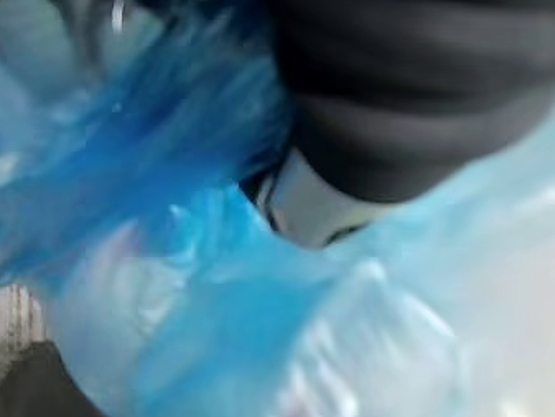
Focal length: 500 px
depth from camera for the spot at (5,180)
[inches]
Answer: around 4 in
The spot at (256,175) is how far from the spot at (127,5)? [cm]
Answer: around 4 cm
